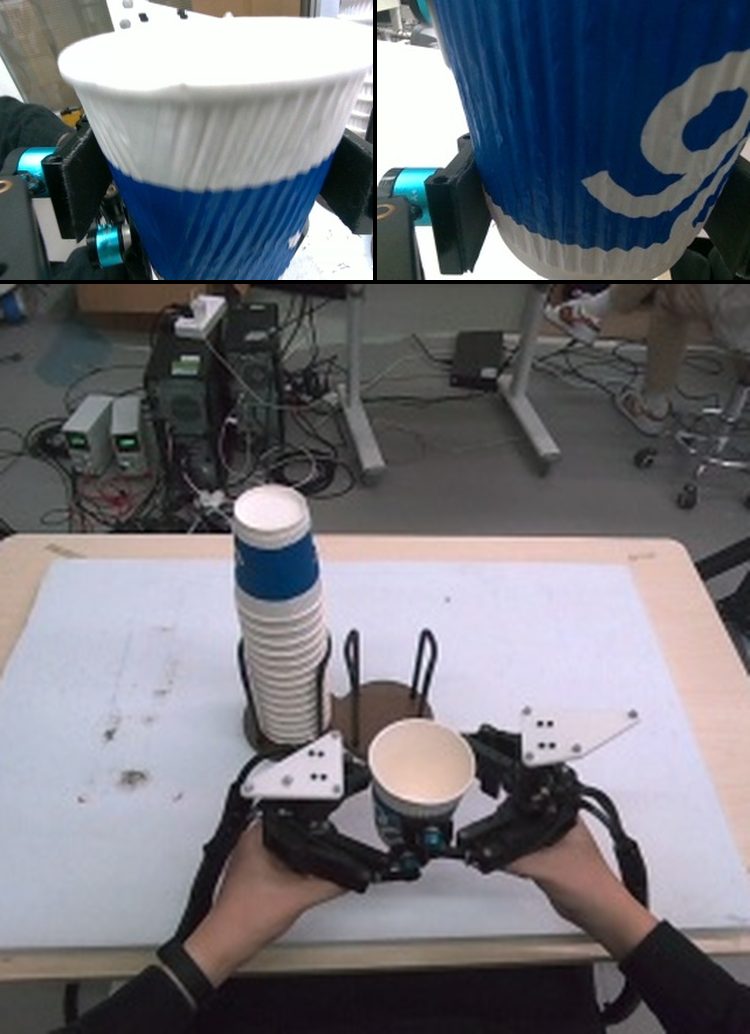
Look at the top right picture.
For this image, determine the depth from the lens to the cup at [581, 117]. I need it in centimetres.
6.0 cm.
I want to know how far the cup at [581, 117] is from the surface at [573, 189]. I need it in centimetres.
1.4 cm.
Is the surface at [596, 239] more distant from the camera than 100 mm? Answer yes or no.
No.
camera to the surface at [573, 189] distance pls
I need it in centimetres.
6.0 cm.
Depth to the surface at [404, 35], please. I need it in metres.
2.247 m.
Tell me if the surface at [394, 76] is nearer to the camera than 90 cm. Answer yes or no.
Yes.
